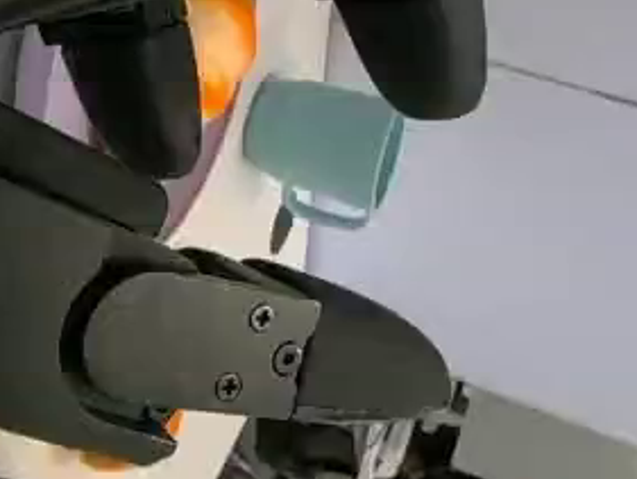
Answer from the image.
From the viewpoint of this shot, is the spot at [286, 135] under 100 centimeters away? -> yes
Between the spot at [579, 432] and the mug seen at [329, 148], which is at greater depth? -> the spot at [579, 432]
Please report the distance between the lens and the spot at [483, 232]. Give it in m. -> 0.828 meters
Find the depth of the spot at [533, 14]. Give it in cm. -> 67.1 centimeters
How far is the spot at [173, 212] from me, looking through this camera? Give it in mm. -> 465 millimeters
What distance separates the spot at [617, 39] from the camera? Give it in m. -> 0.656 meters
